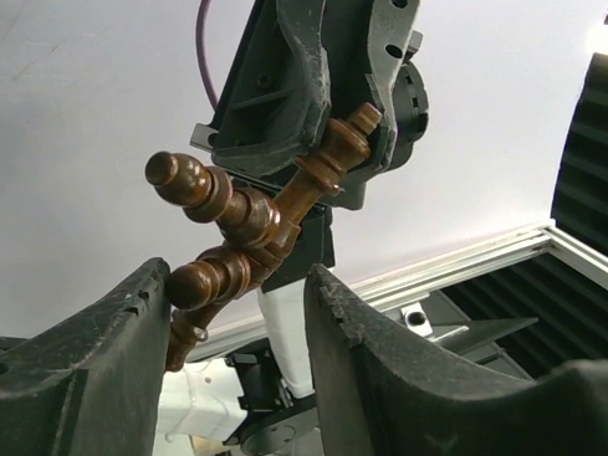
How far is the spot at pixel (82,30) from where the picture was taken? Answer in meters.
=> That's 0.543 meters.
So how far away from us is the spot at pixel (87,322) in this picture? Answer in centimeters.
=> 9.4 centimeters or so.
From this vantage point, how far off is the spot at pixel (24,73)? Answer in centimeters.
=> The depth is 54.1 centimeters.
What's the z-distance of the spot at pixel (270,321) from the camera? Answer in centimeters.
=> 43.9 centimeters or so.
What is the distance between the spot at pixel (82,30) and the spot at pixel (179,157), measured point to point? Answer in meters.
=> Straight line: 0.510 meters.
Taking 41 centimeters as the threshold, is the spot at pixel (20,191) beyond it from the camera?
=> yep
